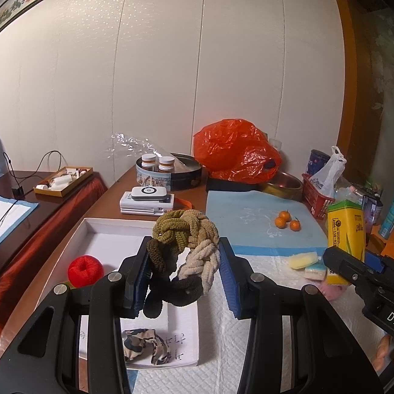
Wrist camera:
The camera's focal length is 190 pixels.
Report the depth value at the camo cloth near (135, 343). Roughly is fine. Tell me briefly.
Roughly 178 mm.
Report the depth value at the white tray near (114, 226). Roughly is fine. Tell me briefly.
Roughly 404 mm.
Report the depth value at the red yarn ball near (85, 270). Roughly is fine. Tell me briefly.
Roughly 253 mm.
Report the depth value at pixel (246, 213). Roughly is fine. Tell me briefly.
Roughly 568 mm.
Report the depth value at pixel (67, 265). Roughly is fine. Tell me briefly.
Roughly 286 mm.
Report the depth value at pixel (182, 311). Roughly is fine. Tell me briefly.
Roughly 266 mm.
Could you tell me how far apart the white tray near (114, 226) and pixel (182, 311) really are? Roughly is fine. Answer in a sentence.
I get 250 mm.
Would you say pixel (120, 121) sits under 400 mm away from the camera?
no
